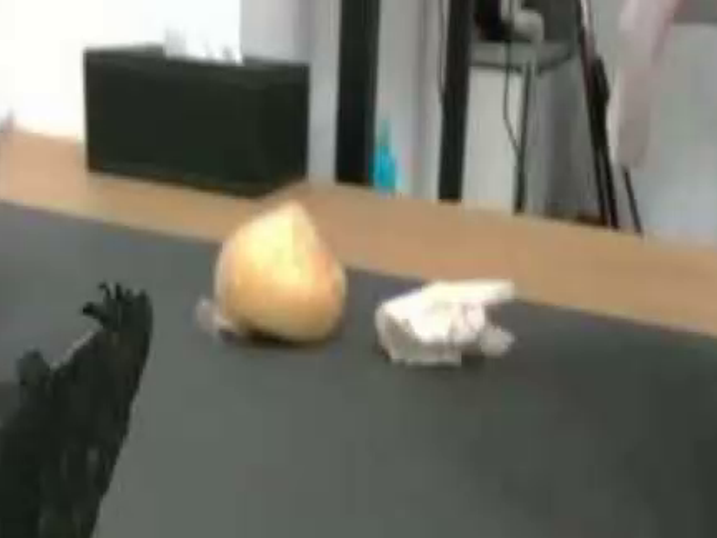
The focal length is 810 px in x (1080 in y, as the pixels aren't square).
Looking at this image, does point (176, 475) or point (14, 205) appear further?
point (14, 205)

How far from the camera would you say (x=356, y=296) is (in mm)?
579

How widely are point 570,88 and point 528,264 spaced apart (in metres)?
2.248

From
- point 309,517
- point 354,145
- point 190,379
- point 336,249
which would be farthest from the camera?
point 354,145

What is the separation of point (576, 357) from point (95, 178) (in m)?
0.556

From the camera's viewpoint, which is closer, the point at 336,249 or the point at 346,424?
the point at 346,424

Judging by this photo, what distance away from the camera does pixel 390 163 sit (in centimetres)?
121.4

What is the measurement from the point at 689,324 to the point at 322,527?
356 millimetres

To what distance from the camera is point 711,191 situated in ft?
9.213

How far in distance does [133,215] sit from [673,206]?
2.522 metres

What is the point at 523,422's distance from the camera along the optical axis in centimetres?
42.1

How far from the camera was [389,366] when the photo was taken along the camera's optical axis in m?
0.477

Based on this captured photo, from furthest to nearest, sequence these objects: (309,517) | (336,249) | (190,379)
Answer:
1. (336,249)
2. (190,379)
3. (309,517)

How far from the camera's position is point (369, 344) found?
50.6cm

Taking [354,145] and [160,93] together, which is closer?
[160,93]

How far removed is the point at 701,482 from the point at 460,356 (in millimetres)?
153

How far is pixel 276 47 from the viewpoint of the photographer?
3.330 feet

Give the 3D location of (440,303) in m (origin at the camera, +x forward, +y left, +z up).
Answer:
(0.480, -0.049, -0.015)

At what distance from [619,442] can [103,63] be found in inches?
24.95

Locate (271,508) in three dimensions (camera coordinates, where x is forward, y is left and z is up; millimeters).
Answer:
(346, 37, -77)

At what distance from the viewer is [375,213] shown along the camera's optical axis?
2.634ft

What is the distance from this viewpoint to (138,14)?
3.190 feet

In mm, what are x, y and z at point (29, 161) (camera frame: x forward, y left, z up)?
(904, 353, 86)
